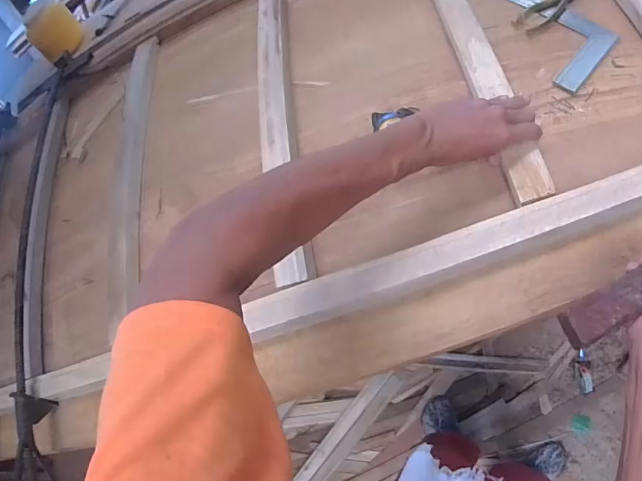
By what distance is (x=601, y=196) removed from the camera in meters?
0.419

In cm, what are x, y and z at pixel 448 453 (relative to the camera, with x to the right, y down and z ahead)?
(25.9, 48.5, 90.9)

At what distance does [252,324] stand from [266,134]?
0.845ft

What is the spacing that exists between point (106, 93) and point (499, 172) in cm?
83.8

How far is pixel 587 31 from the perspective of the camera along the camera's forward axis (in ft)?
1.768

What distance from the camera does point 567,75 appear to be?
0.516 metres

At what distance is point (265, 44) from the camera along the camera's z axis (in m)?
0.692

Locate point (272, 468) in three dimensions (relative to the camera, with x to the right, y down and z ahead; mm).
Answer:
(-37, 130, 240)

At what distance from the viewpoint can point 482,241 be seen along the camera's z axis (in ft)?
1.486

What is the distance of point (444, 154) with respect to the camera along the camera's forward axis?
43.9 centimetres

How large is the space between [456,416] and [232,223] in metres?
1.347

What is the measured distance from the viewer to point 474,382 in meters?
1.404

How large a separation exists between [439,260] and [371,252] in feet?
0.335

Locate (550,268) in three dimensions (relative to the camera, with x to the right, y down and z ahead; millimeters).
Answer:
(255, 33, 460)

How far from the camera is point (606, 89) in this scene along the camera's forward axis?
0.502 m

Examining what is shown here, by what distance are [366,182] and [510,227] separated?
0.177 meters

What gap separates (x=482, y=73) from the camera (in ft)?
1.757
